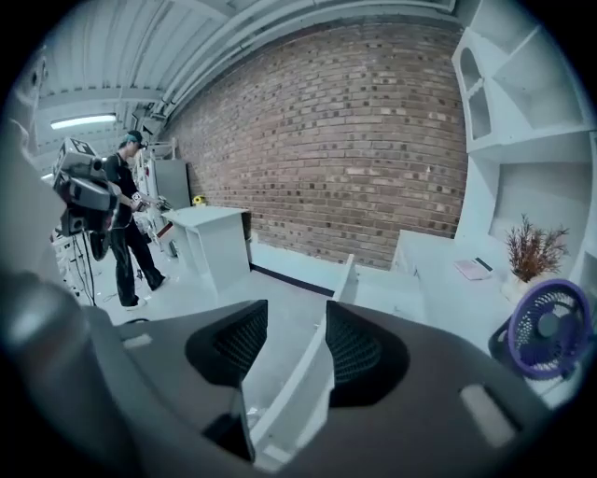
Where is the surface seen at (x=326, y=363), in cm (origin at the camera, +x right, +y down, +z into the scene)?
(6.4, 30.3, 26.0)

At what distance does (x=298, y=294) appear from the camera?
130.2cm

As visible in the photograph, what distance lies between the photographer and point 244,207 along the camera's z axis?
4.840 ft

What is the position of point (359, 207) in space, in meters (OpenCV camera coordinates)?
(0.431, -0.195, 0.948)

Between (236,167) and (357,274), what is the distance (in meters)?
1.507

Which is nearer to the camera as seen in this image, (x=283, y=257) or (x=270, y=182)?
(x=270, y=182)

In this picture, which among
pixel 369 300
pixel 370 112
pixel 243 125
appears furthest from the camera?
pixel 243 125

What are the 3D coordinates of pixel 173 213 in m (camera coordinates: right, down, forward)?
(-1.663, -0.289, 1.503)

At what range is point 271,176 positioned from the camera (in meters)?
1.194

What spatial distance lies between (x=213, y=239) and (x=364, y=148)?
1.369 metres

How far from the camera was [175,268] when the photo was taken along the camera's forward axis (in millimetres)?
1573

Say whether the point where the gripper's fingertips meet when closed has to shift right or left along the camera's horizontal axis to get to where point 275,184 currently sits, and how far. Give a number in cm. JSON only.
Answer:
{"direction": "left", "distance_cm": 20.0}

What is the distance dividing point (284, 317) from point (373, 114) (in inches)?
63.74

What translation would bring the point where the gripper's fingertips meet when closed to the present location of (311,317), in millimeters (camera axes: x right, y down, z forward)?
(105, 621, 941)

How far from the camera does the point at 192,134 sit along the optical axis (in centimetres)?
155.7

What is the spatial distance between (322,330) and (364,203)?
0.881 metres

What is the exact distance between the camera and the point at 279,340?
2.820 feet

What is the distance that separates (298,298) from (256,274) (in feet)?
1.936

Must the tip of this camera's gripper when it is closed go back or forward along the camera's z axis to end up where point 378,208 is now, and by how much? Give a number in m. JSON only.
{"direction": "forward", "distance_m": 0.781}

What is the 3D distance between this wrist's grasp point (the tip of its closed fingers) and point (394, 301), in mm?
488

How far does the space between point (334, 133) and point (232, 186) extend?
1.183 m

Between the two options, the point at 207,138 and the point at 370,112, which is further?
the point at 207,138

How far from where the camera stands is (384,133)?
2.312 ft

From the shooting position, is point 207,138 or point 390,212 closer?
point 390,212

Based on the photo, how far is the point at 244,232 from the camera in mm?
1604

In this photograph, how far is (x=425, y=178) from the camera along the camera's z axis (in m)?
0.675

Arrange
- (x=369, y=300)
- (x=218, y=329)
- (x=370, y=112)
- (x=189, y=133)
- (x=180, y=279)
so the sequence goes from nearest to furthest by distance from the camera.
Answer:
(x=218, y=329)
(x=369, y=300)
(x=370, y=112)
(x=180, y=279)
(x=189, y=133)
